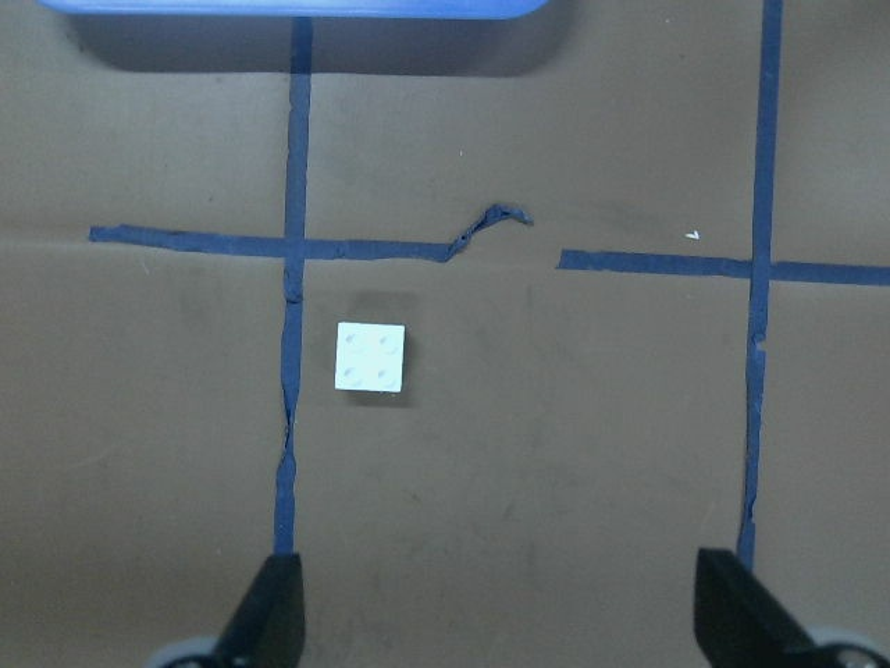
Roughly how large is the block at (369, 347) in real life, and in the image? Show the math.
Real size: about 3.2 cm
Edge pixels: (368, 390), (371, 324)
Size in the image = sqrt((371 - 368)^2 + (390 - 324)^2) = 66 px
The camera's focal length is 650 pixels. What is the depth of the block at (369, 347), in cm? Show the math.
Distance from the camera = focal length * real size / size in the image = 650 * 3.2 / 66 = 31.5 cm
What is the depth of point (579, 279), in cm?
33.1
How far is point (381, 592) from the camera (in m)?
0.331
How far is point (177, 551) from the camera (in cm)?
32.8
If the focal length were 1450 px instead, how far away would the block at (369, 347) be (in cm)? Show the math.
Distance from the camera = focal length * real size / size in the image = 1450 * 3.2 / 66 = 70.3 cm
